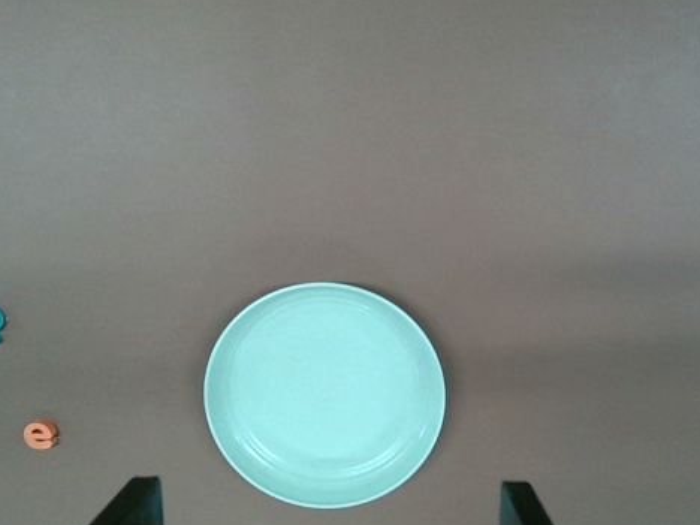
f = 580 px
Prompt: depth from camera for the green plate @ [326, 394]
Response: 49.2 cm

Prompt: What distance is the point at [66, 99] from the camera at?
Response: 46.9 cm

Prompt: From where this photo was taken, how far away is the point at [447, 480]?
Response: 50.3 cm

